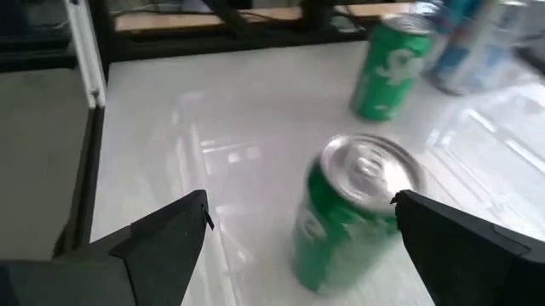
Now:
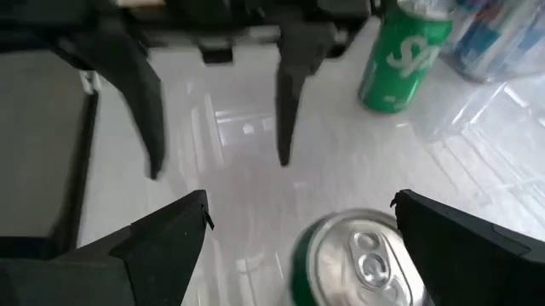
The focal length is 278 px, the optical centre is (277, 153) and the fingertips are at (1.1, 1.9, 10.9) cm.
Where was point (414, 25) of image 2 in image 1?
[398, 40]
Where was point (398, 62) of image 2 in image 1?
[387, 72]
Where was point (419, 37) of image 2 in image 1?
[404, 50]
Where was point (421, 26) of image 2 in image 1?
[405, 41]
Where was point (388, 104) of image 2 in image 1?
[379, 113]
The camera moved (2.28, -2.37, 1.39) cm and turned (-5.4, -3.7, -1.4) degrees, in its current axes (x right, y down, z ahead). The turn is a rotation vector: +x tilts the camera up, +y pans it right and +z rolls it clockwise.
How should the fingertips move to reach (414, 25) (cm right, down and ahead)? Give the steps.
In image 1: (398, 40)
Lens distortion: small
With the camera's turn undone = (398, 40) rotated by (5.4, 3.7, 1.4) degrees = (429, 7)
Shift in y = 7 - 25 = -18 px
Pixels from centre = 7 - 153 = -146 px
Depth = (focal length * move down - pixels from centre * move ahead) / shift = (278 * (-2.37) - (-146) * 1.39) / (-18) = (-658.86 - (-202.94)) / (-18) = -455.92 / (-18) = 25.3 cm
Right of the camera ≈ 12.6 cm
Down from the camera ≈ -11.9 cm
Offset = (right, down, depth) - fingertips = (12.6, -11.9, 25.3) - (1.1, 1.9, 10.9) = (11.5, -13.8, 14.4) cm
Between the fingers? no
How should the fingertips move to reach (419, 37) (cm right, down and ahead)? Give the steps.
In image 1: (404, 50)
Lens distortion: small
With the camera's turn undone = (404, 50) rotated by (5.4, 3.7, 1.4) degrees = (435, 19)
Shift in y = 19 - 37 = -18 px
Pixels from centre = 19 - 153 = -134 px
Depth = (focal length * move down - pixels from centre * move ahead) / shift = (278 * (-2.37) - (-134) * 1.39) / (-18) = (-658.86 - (-186.26)) / (-18) = -472.6 / (-18) = 26.3 cm
Right of the camera ≈ 13.6 cm
Down from the camera ≈ -11.1 cm
Offset = (right, down, depth) - fingertips = (13.6, -11.1, 26.3) - (1.1, 1.9, 10.9) = (12.5, -13.0, 15.4) cm
Between the fingers? no
